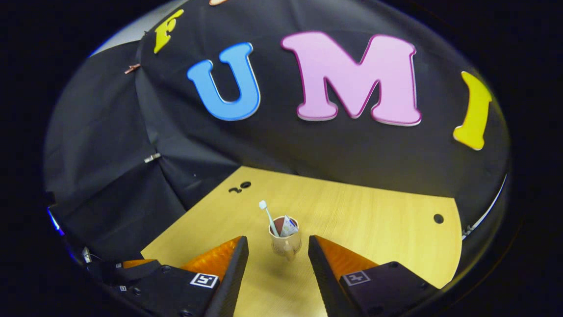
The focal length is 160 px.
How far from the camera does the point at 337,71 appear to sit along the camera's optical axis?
0.325m

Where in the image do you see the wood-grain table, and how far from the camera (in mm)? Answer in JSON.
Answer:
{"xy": [377, 218], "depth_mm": 406}

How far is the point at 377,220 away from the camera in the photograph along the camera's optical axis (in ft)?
1.303

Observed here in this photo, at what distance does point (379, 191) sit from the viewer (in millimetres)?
512

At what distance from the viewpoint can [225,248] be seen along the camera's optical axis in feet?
0.345

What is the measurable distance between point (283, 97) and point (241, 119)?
0.198m

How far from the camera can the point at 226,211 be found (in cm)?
55.8

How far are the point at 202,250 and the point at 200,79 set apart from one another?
680 millimetres

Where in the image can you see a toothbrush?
(264, 206)

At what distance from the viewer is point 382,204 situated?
452 millimetres

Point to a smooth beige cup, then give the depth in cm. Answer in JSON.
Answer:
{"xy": [286, 243], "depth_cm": 31.0}

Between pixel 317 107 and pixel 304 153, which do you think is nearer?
pixel 317 107

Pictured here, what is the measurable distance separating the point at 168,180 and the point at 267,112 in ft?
2.630

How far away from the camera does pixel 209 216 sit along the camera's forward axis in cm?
53.7

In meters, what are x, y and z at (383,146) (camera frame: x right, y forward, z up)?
(0.311, 0.410, 0.045)

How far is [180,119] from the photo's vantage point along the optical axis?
659 mm

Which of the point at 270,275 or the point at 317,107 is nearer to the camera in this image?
the point at 270,275

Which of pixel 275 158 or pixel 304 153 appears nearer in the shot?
pixel 304 153

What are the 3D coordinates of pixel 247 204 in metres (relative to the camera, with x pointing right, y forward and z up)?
(-0.131, 0.583, -0.205)

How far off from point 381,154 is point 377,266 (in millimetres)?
458
